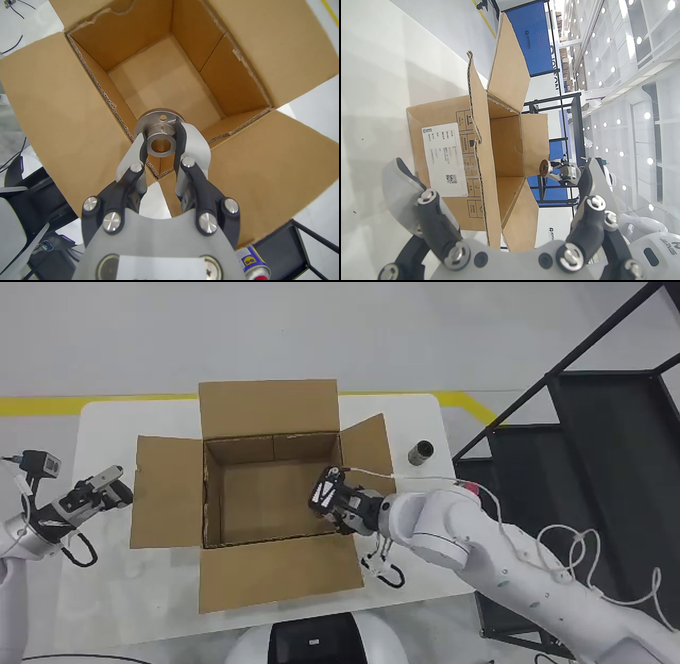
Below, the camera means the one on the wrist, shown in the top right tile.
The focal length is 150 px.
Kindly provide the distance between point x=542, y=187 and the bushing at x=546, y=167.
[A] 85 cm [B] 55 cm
A
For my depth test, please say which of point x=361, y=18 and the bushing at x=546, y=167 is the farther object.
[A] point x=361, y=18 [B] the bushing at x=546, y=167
B
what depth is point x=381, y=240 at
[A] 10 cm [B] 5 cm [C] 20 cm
C
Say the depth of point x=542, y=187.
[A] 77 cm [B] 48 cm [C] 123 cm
C
